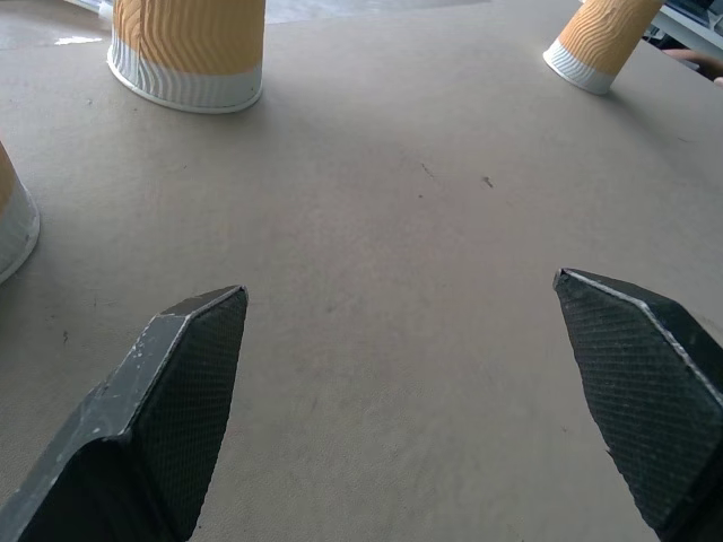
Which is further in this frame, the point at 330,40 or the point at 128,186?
the point at 330,40

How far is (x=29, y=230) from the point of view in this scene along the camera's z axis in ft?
0.436

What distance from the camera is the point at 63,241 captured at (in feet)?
0.453

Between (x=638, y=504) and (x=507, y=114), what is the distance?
28.1 centimetres

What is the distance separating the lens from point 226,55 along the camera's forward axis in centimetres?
19.2

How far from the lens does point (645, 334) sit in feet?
0.230

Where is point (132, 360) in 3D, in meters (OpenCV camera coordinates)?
(-0.034, 0.013, 0.066)

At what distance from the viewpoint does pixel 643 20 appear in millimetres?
364

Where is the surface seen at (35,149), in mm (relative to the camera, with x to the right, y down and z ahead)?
(-117, -44, 158)

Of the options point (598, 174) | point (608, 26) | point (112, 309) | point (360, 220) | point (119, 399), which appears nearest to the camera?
point (119, 399)

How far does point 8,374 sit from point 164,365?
76 millimetres

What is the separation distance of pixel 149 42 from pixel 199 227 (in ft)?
0.300

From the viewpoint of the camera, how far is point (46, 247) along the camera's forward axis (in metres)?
0.135

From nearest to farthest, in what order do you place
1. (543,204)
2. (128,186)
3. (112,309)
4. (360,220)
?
(112,309)
(128,186)
(360,220)
(543,204)

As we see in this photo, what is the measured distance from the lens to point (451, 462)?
0.135 metres

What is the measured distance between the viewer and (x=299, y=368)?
0.453ft

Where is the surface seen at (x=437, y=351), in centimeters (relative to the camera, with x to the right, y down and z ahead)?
(2.7, 2.9, 15.9)

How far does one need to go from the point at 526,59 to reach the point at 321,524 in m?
0.411

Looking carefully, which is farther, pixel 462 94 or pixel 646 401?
pixel 462 94

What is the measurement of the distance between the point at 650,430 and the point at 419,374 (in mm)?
87

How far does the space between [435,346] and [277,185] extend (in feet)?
0.297

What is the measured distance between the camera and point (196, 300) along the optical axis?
0.282 feet
